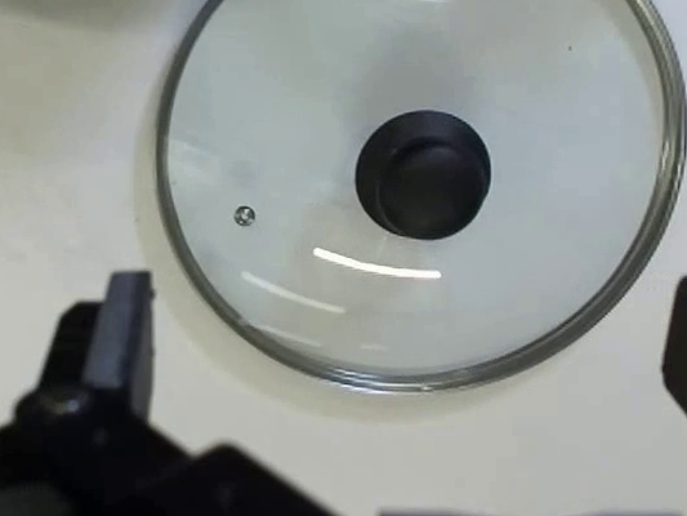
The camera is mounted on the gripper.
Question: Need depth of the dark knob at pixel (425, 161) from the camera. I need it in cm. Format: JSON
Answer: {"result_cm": 41.4}

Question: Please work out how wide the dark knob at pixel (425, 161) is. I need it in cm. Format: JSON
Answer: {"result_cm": 5.9}

